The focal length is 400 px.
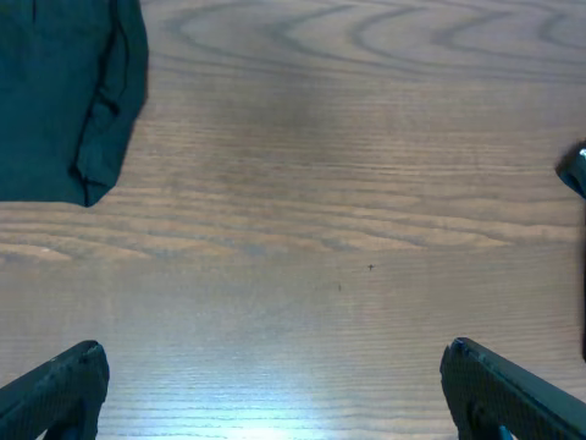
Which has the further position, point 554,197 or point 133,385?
point 554,197

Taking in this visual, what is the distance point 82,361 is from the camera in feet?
0.27

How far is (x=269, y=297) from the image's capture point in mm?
383

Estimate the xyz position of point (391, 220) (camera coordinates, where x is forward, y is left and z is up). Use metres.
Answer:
(0.418, -0.102, -0.001)

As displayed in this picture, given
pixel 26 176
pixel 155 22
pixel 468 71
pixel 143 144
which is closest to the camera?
pixel 26 176

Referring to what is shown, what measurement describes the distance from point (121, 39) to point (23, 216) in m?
0.20

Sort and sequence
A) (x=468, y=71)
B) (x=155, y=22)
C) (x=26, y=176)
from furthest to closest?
(x=468, y=71) → (x=155, y=22) → (x=26, y=176)

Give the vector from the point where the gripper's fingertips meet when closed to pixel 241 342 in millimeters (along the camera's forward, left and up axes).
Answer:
(276, 44, -81)

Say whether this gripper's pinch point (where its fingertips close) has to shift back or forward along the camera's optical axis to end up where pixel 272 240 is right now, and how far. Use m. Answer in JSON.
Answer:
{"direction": "forward", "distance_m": 0.300}

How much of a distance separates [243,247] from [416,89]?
0.27 meters

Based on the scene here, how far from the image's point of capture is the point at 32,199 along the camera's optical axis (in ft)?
1.17

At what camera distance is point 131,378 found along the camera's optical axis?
0.35 m

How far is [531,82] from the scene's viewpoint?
479mm

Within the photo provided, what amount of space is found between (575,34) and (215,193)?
48.5 cm

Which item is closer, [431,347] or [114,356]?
[114,356]

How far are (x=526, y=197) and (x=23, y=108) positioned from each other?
51.8cm

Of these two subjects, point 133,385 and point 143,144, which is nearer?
point 133,385

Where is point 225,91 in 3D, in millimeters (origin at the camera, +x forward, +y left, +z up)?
(419, 72, 137)

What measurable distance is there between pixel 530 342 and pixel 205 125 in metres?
0.40

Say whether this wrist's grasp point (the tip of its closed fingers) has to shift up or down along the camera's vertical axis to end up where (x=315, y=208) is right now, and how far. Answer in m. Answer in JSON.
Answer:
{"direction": "up", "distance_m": 0.046}

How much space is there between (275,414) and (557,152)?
16.59 inches

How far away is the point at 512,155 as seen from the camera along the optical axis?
454mm

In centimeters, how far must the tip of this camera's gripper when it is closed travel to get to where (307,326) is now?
29.6

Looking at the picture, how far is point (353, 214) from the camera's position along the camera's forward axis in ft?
1.35

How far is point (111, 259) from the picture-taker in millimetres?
368

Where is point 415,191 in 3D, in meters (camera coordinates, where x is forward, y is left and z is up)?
(0.428, -0.130, 0.031)

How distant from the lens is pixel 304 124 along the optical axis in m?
0.42
